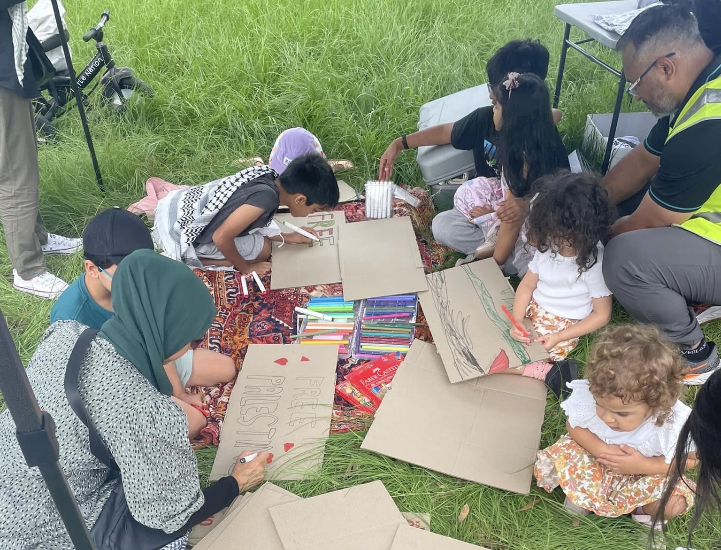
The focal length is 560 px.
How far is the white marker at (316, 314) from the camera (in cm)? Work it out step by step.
Edges: (294, 308), (334, 319)
Physical span across the line of sight ~ 19.2 cm
Span in pixels = sqrt((334 - 294)**2 + (319 - 308)**2) = 41 px
Distance from the camera = focal length * physical span / span in pixels = 560 * 19.2 / 41 = 262.2 cm
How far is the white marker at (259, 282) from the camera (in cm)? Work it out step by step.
Edges: (252, 271), (265, 293)
Physical span across the line of sight ~ 12.9 cm
Span in pixels = sqrt((265 - 252)**2 + (293 - 271)**2) = 26 px
Distance from the camera = focal length * physical span / span in pixels = 560 * 12.9 / 26 = 277.8 cm
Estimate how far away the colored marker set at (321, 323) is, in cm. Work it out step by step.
Edges: (340, 296), (340, 358)
Physical span across the line of sight ~ 28.5 cm
Span in pixels = 358 - 296 = 62 px
Distance from the camera = focal length * physical span / span in pixels = 560 * 28.5 / 62 = 257.4 cm
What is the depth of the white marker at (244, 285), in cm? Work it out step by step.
Edges: (242, 275), (245, 298)
Physical span across the line of sight ~ 11.4 cm
Span in pixels = sqrt((245 - 242)**2 + (298 - 275)**2) = 23 px
Distance from the camera = focal length * physical span / span in pixels = 560 * 11.4 / 23 = 277.6 cm
